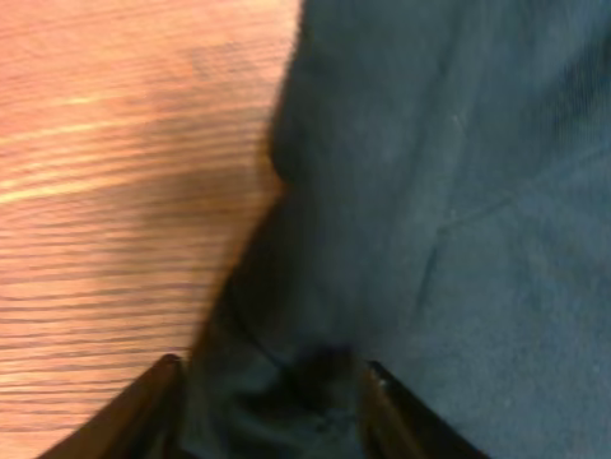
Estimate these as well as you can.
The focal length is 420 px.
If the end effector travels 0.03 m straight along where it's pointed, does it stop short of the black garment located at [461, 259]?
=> yep
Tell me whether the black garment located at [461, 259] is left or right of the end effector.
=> right
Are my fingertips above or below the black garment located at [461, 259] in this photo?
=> below
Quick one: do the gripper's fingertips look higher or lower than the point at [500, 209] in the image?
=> lower
